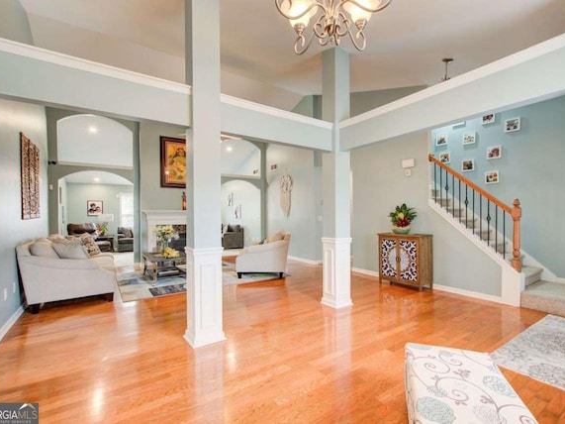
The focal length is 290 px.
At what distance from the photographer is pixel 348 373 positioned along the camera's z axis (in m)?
2.31

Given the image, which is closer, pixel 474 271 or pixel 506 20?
pixel 506 20

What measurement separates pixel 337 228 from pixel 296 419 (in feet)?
8.06

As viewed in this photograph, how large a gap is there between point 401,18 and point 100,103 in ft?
10.2

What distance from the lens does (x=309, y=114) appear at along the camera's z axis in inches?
286

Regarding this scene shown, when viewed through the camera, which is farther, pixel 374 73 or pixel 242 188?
pixel 242 188

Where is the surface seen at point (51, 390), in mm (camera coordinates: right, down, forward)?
(-1665, 1293, 2180)

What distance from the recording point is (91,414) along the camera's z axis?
1.92 m

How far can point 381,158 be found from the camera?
18.6ft

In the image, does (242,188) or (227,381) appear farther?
(242,188)

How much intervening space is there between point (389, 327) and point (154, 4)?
170 inches

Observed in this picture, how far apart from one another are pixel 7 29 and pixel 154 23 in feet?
4.71

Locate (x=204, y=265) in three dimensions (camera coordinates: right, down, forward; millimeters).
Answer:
(-759, 527, 2892)

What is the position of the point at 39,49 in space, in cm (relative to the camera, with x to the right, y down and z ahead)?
(-186, -124, 231)

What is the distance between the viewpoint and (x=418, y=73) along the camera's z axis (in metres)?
4.59

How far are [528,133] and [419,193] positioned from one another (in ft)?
6.19

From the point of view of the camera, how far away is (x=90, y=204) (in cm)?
1197

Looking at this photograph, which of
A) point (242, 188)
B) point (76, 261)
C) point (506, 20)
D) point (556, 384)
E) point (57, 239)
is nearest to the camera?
point (556, 384)

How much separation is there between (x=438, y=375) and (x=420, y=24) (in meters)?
3.46

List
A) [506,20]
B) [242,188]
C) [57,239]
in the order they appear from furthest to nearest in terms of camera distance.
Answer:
[242,188] > [57,239] > [506,20]

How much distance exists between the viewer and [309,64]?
4.46m

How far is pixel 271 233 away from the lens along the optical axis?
907 cm

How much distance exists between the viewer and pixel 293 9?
1.95 m
